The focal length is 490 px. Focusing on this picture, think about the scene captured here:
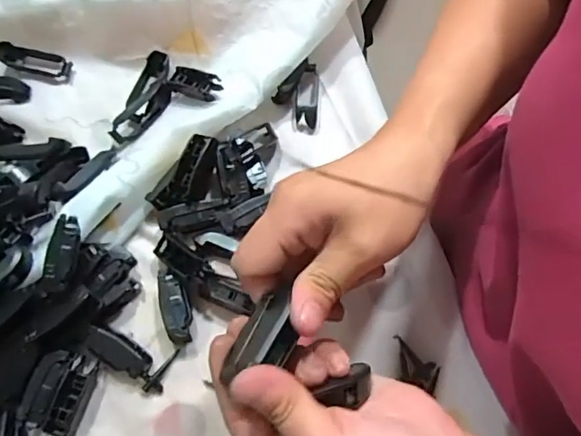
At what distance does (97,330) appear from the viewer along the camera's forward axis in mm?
308

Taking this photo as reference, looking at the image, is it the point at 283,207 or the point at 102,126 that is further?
the point at 102,126

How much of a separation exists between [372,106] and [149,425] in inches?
10.87

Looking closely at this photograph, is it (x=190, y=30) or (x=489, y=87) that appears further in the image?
(x=190, y=30)

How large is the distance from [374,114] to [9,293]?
280mm

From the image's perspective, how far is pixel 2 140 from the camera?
14.35 inches

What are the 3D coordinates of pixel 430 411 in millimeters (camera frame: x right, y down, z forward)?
(67, 93, 226)

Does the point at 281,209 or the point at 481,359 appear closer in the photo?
the point at 281,209

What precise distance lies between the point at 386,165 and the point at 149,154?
6.99 inches

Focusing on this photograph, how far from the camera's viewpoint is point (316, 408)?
205 millimetres

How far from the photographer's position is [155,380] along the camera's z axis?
31.1 centimetres

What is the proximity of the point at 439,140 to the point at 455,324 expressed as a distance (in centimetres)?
14.3

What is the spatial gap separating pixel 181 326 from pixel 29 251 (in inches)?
4.37

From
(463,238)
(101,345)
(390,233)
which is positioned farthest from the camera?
(463,238)

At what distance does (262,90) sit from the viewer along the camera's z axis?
0.36m

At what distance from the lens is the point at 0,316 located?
0.963ft

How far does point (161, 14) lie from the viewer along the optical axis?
36.7 centimetres

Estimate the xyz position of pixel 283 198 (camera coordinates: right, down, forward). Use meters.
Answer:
(-0.003, -0.009, 0.223)

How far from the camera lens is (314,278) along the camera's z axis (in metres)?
0.22

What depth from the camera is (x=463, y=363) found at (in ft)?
1.01

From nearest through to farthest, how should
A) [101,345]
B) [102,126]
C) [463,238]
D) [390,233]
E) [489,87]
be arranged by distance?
[390,233], [489,87], [101,345], [463,238], [102,126]

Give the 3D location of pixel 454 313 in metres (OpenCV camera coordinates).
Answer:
(0.111, 0.065, 0.324)
